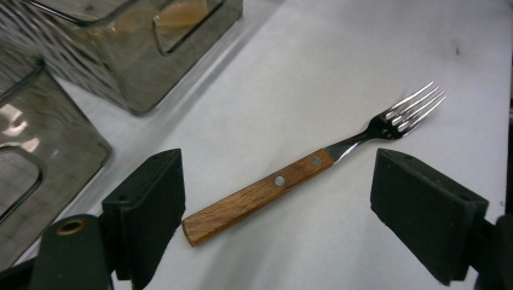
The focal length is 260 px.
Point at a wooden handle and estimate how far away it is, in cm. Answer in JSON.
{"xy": [214, 219], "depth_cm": 14.7}
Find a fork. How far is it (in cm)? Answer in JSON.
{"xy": [395, 123], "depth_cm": 19.5}
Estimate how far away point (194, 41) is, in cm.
20.2
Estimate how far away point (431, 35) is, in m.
0.255
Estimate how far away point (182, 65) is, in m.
0.202
